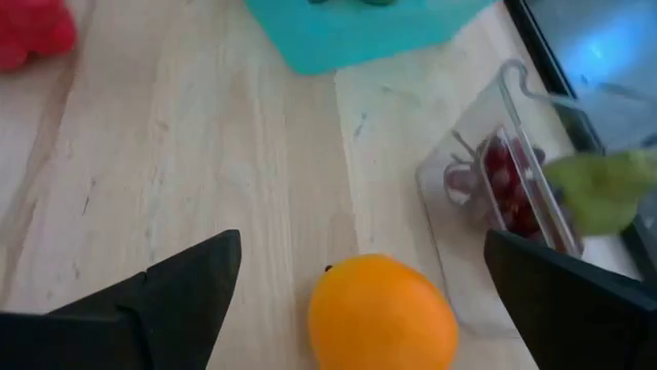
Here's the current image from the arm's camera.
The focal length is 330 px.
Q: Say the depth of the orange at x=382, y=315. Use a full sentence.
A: From the lens, the orange at x=382, y=315 is about 15.4cm away.
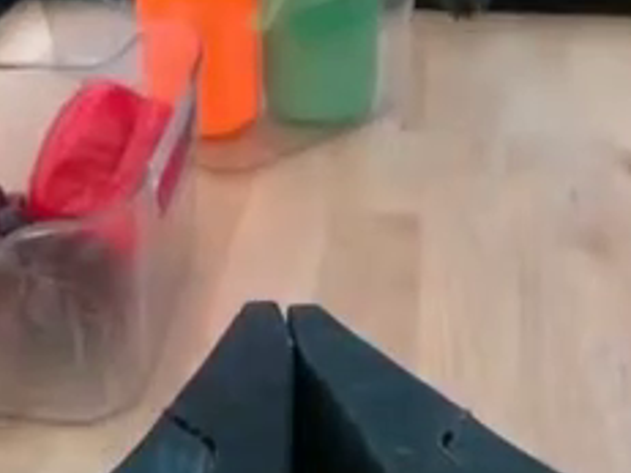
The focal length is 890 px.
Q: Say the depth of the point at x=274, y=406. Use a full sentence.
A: From the lens, the point at x=274, y=406 is about 7.9cm away.
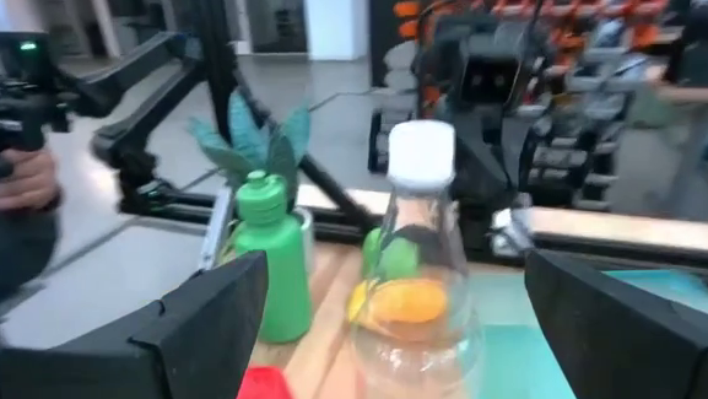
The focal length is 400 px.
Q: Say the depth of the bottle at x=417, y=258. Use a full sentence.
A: From the lens, the bottle at x=417, y=258 is about 19.9cm away.
